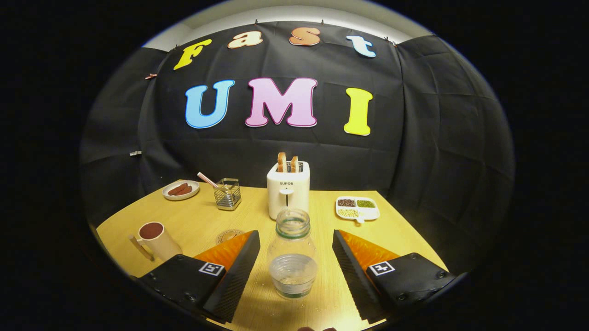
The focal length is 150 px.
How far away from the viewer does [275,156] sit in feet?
2.41

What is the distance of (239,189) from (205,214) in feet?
0.54

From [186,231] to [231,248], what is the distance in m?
0.38

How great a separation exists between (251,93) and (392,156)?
0.87 meters

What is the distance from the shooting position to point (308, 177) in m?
0.42

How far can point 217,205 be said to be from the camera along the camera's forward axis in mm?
472

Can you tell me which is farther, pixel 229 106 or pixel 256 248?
pixel 229 106

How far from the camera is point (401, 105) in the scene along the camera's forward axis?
0.68 meters

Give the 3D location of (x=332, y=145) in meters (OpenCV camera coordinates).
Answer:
(0.173, -0.147, 0.731)

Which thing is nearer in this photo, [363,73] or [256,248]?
[256,248]

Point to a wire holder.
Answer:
(228, 193)

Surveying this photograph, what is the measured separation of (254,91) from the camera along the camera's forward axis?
63.9 cm

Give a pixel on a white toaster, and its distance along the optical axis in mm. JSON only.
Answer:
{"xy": [288, 193], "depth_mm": 393}

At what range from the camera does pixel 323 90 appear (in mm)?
656

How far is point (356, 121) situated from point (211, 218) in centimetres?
80.8

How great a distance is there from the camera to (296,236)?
136 mm

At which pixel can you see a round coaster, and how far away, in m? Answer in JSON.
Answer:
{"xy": [226, 236], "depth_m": 0.339}

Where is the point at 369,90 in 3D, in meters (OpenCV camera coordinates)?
(0.399, -0.519, 0.658)

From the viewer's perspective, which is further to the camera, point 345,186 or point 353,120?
point 345,186

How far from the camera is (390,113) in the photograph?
2.282 ft

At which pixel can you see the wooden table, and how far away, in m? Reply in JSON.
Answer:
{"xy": [405, 229], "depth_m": 0.345}

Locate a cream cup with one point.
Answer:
(155, 240)
